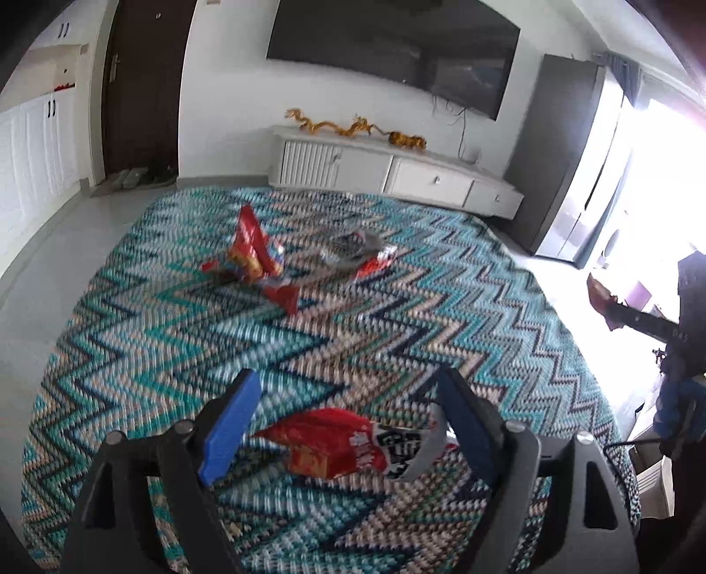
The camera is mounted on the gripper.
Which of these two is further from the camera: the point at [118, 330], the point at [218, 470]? point at [118, 330]
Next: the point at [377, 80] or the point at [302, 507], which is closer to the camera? point at [302, 507]
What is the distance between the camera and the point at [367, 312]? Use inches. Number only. 9.4
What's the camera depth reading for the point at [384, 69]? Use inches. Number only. 44.3
